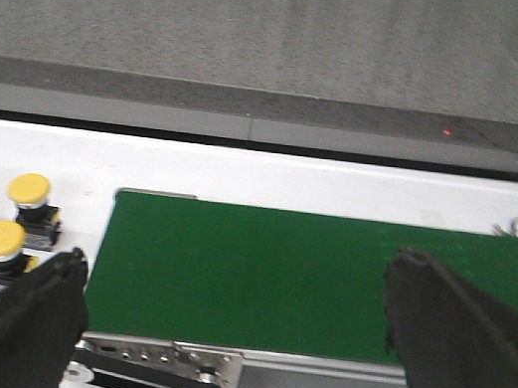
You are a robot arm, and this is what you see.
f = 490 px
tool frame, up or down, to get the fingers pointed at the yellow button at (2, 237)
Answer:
It's down.
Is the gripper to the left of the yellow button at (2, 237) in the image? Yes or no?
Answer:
no
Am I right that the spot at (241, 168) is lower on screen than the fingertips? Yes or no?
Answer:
No.
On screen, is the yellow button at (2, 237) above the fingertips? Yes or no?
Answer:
Yes.
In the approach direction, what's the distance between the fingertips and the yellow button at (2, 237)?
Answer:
27.3 centimeters in the pointing direction.
